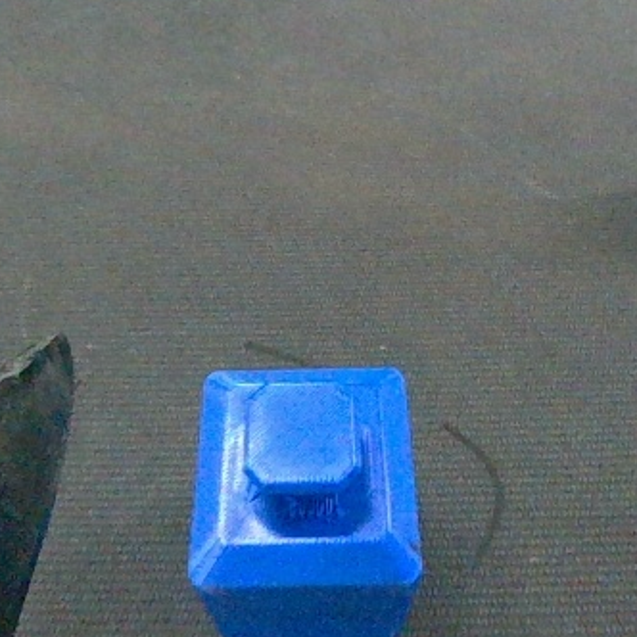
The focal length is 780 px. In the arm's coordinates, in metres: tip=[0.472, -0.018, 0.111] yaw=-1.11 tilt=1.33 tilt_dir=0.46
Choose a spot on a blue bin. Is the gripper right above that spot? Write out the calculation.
Blue bin: pixel (304, 555)
Going straight down, the gripper lands at: (379, 560)
Error right in the image ≈ -0.014 m
Error up in the image ≈ 0.000 m
Image right, in the arm's axes = (cos(yaw), sin(yaw)) = (cos(-1.11), sin(-1.11)) = (0.445, -0.896)
Image up, in the arm's axes = (-sin(yaw), cos(yaw)) = (0.896, 0.445)
Move = error right × image right + error up × image up = -0.014 × (0.445, -0.896) + 0.000 × (0.896, 0.445) = (-0.006, 0.013) m
Target = tip + move = (0.472, -0.018) + (-0.006, 0.013) = (0.466, -0.005) m
Length of the move = √((-0.006)² + 0.013²) = 0.014 m
Lined up (within 0.02 m)? 0.014 < 0.02, so yes
